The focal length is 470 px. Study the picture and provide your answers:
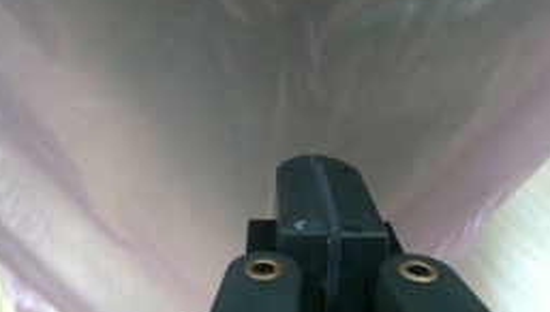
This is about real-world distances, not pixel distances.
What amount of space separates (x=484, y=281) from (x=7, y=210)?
23.4 centimetres

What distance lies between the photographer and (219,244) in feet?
0.726

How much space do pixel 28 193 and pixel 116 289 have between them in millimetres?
78

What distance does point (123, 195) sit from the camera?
0.793ft

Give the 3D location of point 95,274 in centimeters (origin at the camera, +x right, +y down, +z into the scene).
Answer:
(-8.6, 5.7, 21.9)

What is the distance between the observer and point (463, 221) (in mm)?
213

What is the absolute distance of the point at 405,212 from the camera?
216 mm

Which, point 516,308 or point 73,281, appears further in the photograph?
point 73,281

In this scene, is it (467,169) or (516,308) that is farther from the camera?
(467,169)

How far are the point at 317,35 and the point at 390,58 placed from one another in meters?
0.040

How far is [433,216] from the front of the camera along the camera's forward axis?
0.214 m

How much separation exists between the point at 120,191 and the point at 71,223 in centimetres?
2.9

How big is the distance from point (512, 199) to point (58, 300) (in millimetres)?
217

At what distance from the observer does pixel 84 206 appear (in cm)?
24.1

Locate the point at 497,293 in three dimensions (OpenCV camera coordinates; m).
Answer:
(0.092, 0.057, 0.193)

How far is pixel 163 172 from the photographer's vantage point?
245 mm

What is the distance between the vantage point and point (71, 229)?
0.770 ft

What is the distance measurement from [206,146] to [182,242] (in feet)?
0.171

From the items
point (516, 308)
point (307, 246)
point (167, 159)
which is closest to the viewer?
point (307, 246)

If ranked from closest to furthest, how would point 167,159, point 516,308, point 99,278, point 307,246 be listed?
1. point 307,246
2. point 516,308
3. point 99,278
4. point 167,159

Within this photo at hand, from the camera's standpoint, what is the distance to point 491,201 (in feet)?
0.714

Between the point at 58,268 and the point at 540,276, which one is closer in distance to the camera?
the point at 540,276

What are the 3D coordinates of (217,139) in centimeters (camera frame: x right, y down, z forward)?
(-3.1, -0.8, 24.5)
